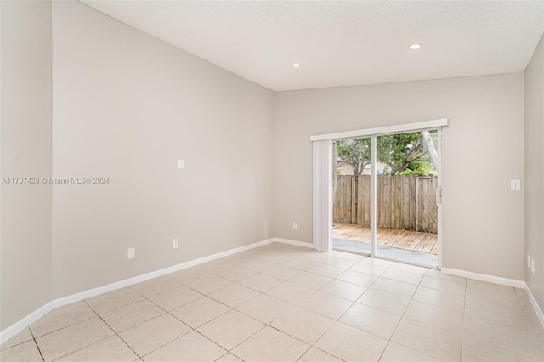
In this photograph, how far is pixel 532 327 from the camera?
219 cm

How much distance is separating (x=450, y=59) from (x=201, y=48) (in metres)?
2.97

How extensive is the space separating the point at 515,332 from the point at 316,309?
1579 millimetres

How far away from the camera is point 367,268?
364cm

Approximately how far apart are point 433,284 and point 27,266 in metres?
4.08

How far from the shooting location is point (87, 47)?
8.75ft

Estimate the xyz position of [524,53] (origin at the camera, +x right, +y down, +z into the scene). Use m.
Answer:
(2.59, -1.31, 2.71)

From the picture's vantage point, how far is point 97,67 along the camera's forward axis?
274 centimetres

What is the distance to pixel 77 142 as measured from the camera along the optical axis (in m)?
2.62

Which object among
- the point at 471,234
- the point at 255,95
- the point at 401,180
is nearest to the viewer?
the point at 471,234

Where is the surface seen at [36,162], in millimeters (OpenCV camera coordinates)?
(-2062, -160, 2303)

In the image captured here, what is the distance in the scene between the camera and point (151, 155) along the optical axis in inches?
127

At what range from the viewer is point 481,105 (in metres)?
3.26

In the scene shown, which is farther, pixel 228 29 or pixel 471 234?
pixel 471 234

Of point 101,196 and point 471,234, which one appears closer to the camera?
point 101,196

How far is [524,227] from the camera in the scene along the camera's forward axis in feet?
9.89

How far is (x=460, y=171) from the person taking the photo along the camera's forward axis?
3383mm

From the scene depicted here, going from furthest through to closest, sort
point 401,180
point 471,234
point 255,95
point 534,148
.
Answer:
1. point 255,95
2. point 401,180
3. point 471,234
4. point 534,148

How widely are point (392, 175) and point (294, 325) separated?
281 centimetres

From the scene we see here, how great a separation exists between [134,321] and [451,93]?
14.4ft

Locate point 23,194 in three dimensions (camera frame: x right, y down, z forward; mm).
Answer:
(-2059, 109, 2182)

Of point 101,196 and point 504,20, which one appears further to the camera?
point 101,196

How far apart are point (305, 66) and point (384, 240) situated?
9.59 ft
